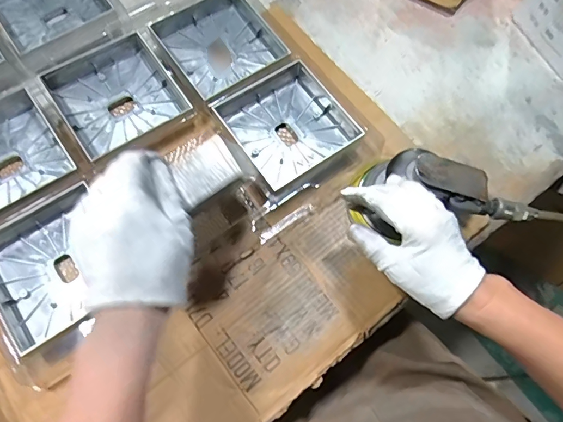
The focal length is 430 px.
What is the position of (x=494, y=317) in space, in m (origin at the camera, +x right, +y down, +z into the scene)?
(0.176, 0.088, 0.356)

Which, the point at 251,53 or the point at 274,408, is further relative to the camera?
the point at 251,53

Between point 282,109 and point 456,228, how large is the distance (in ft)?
0.915

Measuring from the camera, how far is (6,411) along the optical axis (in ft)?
1.402

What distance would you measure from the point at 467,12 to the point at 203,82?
0.428 meters

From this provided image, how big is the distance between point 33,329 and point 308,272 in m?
0.296

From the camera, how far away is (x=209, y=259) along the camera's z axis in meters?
0.485

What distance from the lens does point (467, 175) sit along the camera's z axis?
45.0 centimetres

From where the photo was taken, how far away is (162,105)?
554mm

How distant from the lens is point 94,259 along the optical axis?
0.297 m

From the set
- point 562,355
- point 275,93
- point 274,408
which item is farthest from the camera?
point 275,93

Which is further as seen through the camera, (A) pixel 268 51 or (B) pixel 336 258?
(A) pixel 268 51

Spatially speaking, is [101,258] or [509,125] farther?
[509,125]

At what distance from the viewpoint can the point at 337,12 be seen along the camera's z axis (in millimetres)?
653

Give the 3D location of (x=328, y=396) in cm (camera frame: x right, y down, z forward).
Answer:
(5.8, 23.1, 53.3)

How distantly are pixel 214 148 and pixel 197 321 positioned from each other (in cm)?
21.9

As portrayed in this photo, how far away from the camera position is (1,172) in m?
0.508

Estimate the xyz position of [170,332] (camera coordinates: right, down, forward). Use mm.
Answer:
(-120, 131, 461)

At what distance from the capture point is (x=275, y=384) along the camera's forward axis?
0.446m

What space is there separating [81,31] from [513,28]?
2.071 feet

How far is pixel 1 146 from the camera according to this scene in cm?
52.0

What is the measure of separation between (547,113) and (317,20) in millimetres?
354

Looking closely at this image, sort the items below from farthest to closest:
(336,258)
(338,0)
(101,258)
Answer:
(338,0) → (336,258) → (101,258)
